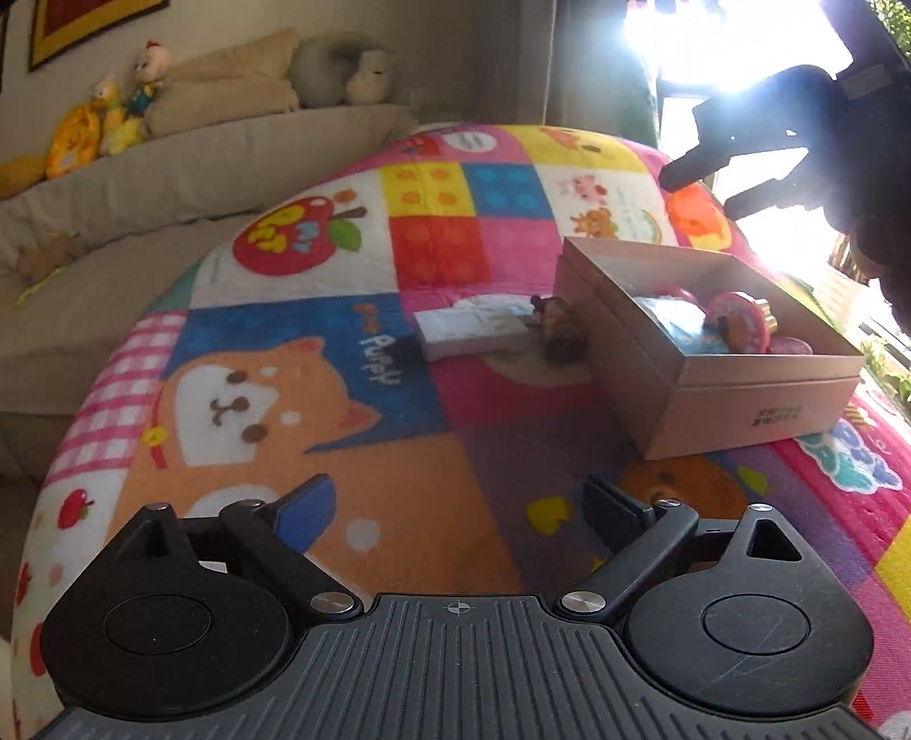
- What distance separates the blue-white packet at (684,322) from the camera, in centimetres? A rough figure will do.
- approx. 26 cm
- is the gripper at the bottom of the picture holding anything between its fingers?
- no, there's nothing held between its fingers.
- Give me the longest visible dimension of the white flat box at (473,333). Give it in centimetres. A rough figure will do.
- approx. 8 cm
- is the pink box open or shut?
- the pink box is open at the top.
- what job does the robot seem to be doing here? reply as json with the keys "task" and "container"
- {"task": "sorting small items into or out of a box", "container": "pink box"}
